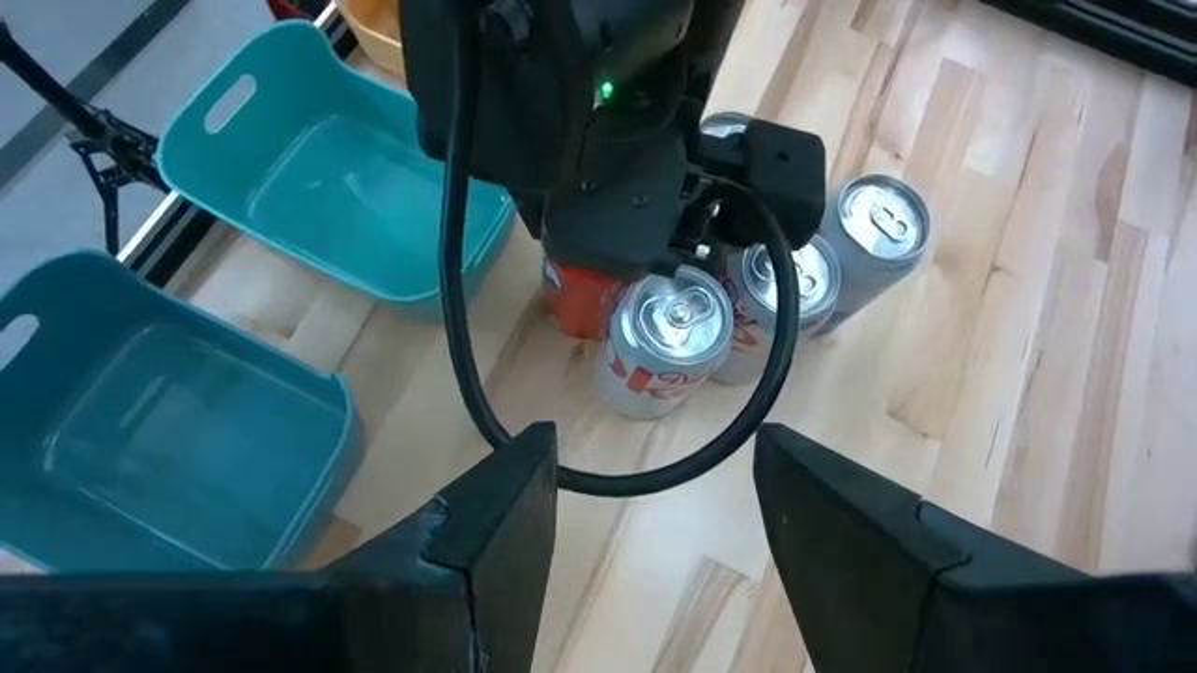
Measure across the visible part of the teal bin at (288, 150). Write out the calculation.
Actual size ≈ 13.8 cm
Edges: (283, 252), (386, 84)
Size in pixels = √((386 − 283)² + (252 − 84)²) = 197 px
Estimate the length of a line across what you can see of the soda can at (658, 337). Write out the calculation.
Actual size ≈ 5.9 cm
Edges: (621, 300), (701, 380)
Size in pixels = √((701 − 621)² + (380 − 300)²) = 113 px
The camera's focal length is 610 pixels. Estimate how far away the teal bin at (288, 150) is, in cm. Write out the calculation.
Depth = focal length × actual size ÷ size in pixels = 610 × 13.8 ÷ 197 = 42.7 cm
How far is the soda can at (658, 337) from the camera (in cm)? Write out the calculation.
Depth = focal length × actual size ÷ size in pixels = 610 × 5.9 ÷ 113 = 31.8 cm
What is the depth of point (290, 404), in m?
0.39
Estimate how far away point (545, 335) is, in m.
0.42
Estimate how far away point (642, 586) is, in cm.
37.8
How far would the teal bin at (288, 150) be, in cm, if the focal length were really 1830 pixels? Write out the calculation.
Depth = focal length × actual size ÷ size in pixels = 1830 × 13.8 ÷ 197 = 128.2 cm
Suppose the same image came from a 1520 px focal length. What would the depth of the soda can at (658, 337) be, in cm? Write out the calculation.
Depth = focal length × actual size ÷ size in pixels = 1520 × 5.9 ÷ 113 = 79.4 cm
